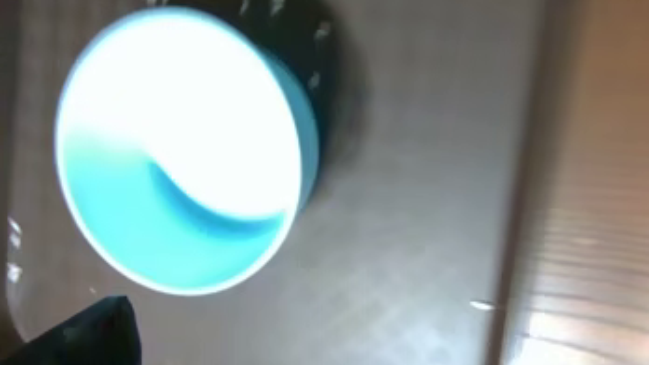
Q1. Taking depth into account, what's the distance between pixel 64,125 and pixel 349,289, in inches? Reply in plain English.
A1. The actual distance between pixel 64,125 and pixel 349,289 is close to 6.0 in.

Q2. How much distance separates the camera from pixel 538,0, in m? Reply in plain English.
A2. The distance from the camera to pixel 538,0 is 0.246 m.

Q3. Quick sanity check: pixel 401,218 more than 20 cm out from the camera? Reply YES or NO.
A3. YES

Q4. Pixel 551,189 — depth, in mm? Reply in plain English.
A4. In camera coordinates, pixel 551,189 has a depth of 261 mm.

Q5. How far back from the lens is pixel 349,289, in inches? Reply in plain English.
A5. In camera coordinates, pixel 349,289 has a depth of 12.0 in.

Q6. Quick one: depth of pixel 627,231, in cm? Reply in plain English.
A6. The distance between the lens and pixel 627,231 is 25.2 cm.

